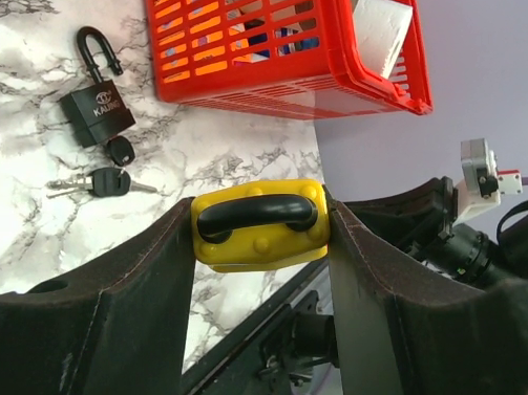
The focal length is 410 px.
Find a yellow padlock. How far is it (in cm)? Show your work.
Location: (258, 225)
Opposite edges: (258, 182), (262, 270)
Apparent size = √((262 − 258)² + (270 − 182)²) = 88 px
True size ≈ 2.8 cm
Depth = focal length × true size / apparent size = 410 × 2.8 / 88 = 13.0 cm
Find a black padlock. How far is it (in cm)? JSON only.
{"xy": [97, 112], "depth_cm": 35.6}
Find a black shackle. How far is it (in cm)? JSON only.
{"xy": [85, 31], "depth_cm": 37.9}
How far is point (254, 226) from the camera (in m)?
0.13
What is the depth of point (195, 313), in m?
0.46
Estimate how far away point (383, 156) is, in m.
0.84
